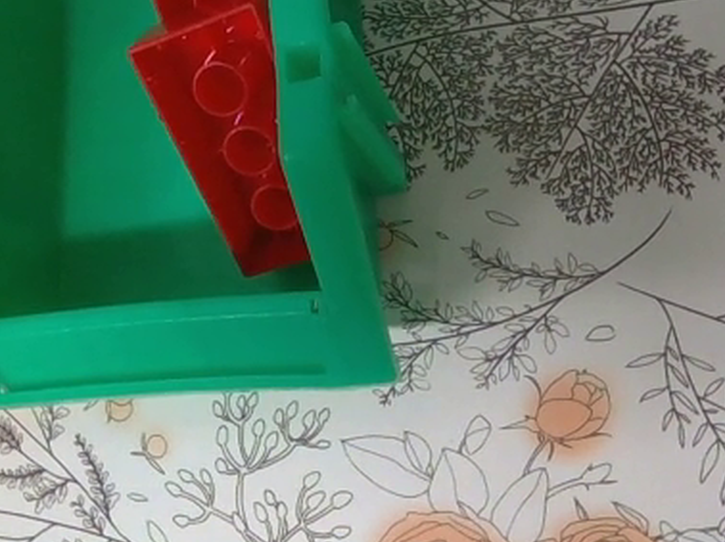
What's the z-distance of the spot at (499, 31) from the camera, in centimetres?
approx. 20.7 cm

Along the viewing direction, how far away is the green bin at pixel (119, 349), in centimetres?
approx. 17.7 cm

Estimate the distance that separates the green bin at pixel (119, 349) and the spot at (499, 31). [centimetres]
approx. 13.1 cm

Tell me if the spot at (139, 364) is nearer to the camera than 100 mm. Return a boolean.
false

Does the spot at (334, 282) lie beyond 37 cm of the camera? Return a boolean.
false

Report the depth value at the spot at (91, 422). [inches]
approx. 8.8 in

